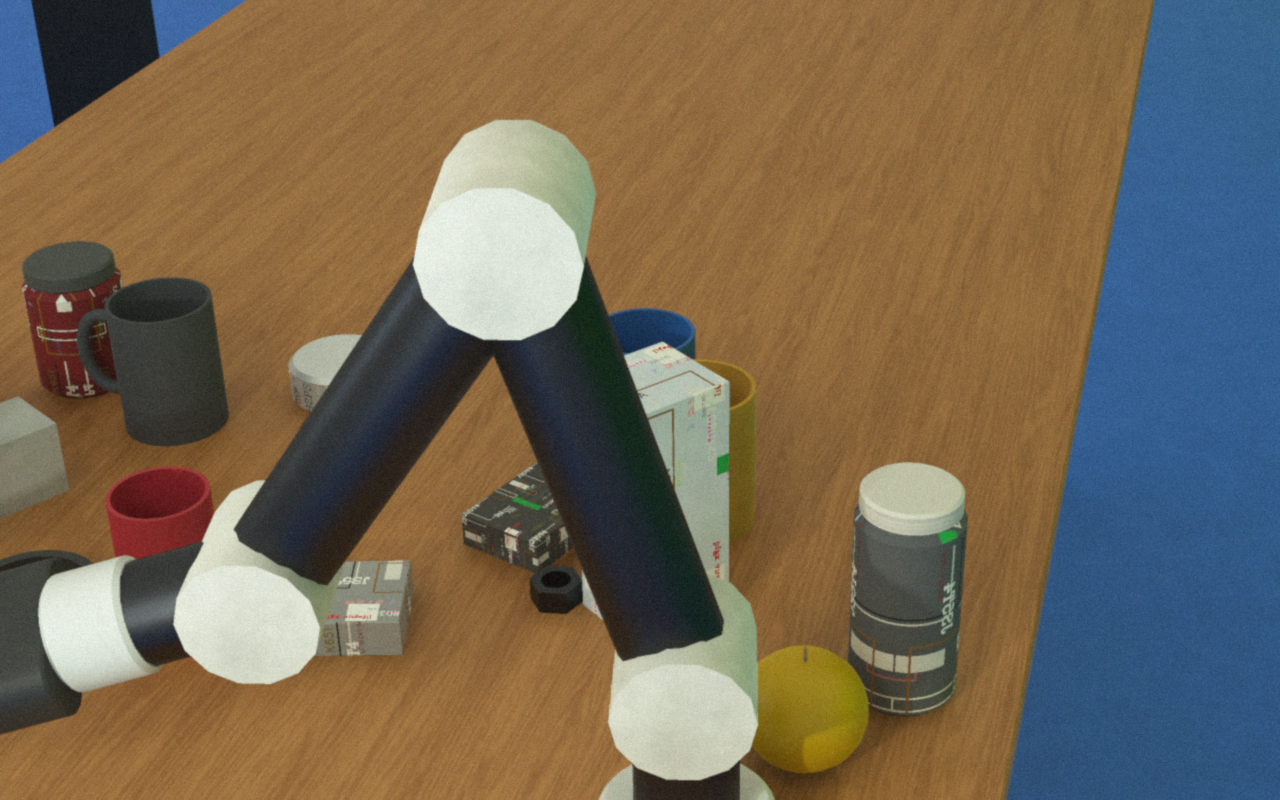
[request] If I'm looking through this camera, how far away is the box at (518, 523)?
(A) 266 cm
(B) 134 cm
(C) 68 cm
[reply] B
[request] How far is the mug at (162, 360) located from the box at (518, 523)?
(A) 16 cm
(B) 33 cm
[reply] B
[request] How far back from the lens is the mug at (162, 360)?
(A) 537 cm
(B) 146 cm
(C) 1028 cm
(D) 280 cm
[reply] B
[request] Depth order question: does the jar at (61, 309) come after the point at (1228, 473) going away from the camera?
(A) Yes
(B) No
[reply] B
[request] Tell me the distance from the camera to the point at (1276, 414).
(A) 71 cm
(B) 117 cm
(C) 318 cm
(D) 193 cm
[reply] C
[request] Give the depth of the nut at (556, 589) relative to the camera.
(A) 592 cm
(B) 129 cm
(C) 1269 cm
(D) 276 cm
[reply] B
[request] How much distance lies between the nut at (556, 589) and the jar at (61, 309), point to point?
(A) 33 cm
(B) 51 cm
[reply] B
